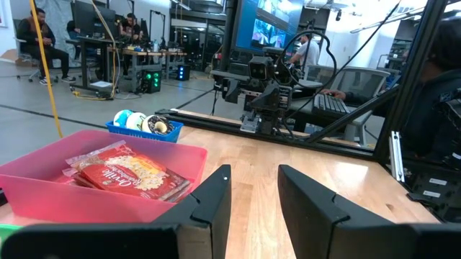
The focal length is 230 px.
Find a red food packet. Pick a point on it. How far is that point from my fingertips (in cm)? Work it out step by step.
Where the fingertips would meet: at (254, 173), depth ≈ 11.0 cm
Red food packet: at (120, 171), depth ≈ 37.8 cm
Ahead = object depth - fingertip depth = 37.8 - 11.0 = 26.8 cm
Right of the fingertips ≈ -19.2 cm
Down from the fingertips ≈ 4.4 cm
Straight-line distance = sqrt(ahead^2 + right^2 + down^2) = sqrt(26.8^2 + (-19.2)^2 + 4.4^2) = 33.3 cm
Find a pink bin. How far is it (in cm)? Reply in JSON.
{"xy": [45, 200], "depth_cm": 29.3}
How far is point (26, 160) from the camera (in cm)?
35.0
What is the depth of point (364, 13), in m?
3.87
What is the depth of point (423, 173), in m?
0.70
